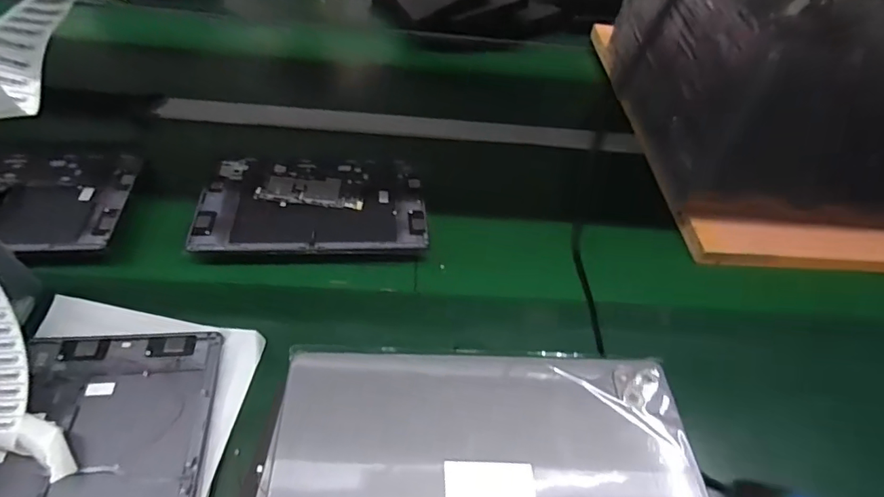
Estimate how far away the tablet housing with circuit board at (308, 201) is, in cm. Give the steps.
Opposite edges: (195, 207), (426, 210)
True size ~ 27.4 cm
Size in the image = sqrt((426 - 195)**2 + (210 - 207)**2) = 231 px
Focal length ~ 480 px
Distance from the camera = focal length * true size / size in the image = 480 * 27.4 / 231 = 56.9 cm
